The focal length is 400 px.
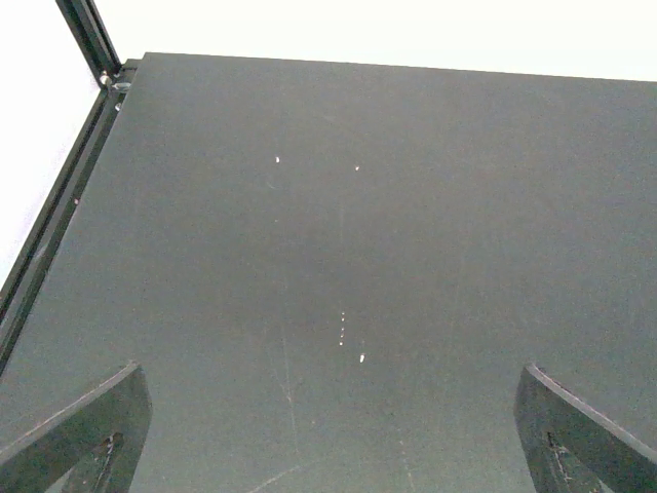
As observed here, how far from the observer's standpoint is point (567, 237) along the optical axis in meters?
0.398

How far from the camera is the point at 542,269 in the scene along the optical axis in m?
0.378

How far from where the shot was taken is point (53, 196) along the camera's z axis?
0.432 meters

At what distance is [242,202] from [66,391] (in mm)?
217

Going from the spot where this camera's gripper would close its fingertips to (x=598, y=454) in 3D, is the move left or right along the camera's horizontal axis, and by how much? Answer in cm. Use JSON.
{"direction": "right", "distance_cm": 4.4}

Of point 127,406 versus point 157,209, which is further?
point 157,209

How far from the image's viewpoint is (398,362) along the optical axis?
0.327 metres

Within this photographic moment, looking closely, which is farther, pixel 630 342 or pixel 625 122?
pixel 625 122

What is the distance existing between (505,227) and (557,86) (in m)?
0.258

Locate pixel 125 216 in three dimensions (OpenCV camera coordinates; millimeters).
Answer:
(-198, -33, 392)

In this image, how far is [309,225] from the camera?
0.394 meters

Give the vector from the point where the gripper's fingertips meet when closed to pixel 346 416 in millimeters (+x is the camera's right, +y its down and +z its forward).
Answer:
(12, 93, 208)

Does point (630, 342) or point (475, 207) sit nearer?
point (630, 342)

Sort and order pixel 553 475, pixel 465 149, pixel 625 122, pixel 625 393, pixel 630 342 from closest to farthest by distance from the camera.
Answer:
1. pixel 553 475
2. pixel 625 393
3. pixel 630 342
4. pixel 465 149
5. pixel 625 122

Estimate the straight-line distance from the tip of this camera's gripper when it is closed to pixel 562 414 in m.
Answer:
0.048

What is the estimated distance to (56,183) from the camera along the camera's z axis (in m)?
0.447

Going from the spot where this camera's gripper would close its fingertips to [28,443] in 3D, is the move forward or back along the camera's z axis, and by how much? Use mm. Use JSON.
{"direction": "back", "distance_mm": 36}

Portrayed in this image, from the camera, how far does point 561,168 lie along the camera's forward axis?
1.466 feet

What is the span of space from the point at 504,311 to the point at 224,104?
382mm

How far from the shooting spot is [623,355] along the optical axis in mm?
337

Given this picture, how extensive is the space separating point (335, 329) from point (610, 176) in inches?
14.06

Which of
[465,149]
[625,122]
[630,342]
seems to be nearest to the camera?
[630,342]

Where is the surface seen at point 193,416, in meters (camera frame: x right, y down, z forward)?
(-0.101, 0.125, 0.300)

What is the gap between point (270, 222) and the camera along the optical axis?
0.393 m

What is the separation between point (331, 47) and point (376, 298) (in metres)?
0.346

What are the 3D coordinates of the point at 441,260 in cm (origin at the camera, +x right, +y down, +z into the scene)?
(10.6, 1.0, 37.9)

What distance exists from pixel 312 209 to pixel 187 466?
0.244 meters
